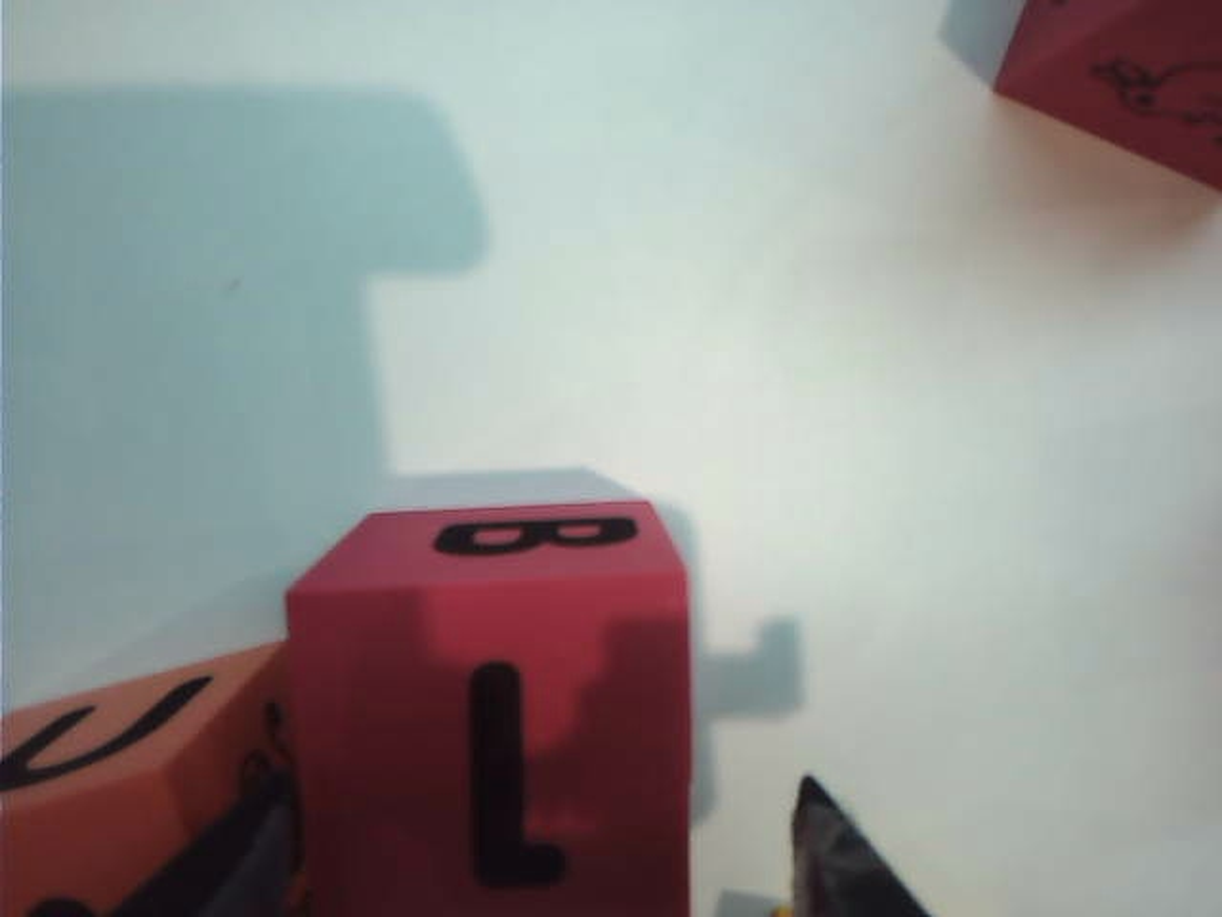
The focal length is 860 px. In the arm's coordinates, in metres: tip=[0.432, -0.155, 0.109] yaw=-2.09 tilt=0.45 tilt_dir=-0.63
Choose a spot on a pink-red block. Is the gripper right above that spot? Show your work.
Pink-red block: pixel (493, 715)
Spot straight below the gripper: (548, 750)
Gap right in the picture ≈ -0.006 m
Gap up in the picture ≈ 0.005 m
Picture right, in the arm's axes = (cos(yaw), sin(yaw)) = (cos(-2.09), sin(-2.09)) = (-0.496, -0.868)
Picture up, in the arm's axes = (-sin(yaw), cos(yaw)) = (0.868, -0.496)
Move = gap right × picture right + gap up × picture up = -0.006 × (-0.496, -0.868) + 0.005 × (0.868, -0.496) = (0.007, 0.003) m
New position = tip + move = (0.432, -0.155) + (0.007, 0.003) = (0.439, -0.152) m
Length of the move = √(0.007² + 0.003²) = 0.008 m
Lined up (within 0.02 m)? 0.008 < 0.02, so yes
